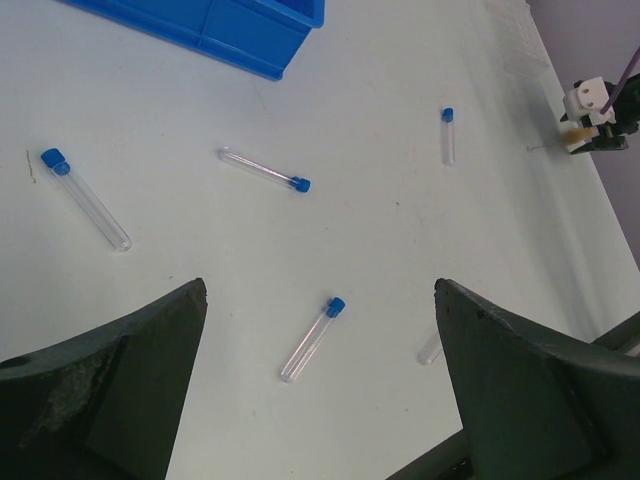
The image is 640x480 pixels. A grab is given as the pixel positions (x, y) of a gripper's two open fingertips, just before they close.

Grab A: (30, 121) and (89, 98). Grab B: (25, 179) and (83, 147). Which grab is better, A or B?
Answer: B

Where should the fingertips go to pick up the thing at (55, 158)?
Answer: [[32, 175], [80, 154]]

